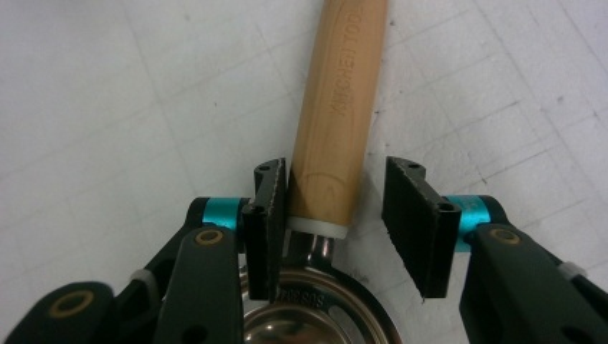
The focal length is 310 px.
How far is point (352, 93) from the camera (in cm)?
9.4
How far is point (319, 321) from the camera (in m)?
0.083
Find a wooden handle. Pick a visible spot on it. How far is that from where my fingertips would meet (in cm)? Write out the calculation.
Where the fingertips would meet: pixel (328, 189), depth: about 11.2 cm
Wooden handle: pixel (347, 53), depth: about 9.7 cm
Forward = object depth - fingertip depth = 9.7 - 11.2 = -1.5 cm
Right of the fingertips: about 0.5 cm
Down from the fingertips: about -4.3 cm
Distance = sqrt(forward^2 + right^2 + down^2) = sqrt((-1.5)^2 + 0.5^2 + (-4.3)^2) = 4.6 cm
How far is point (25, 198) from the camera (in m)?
0.120
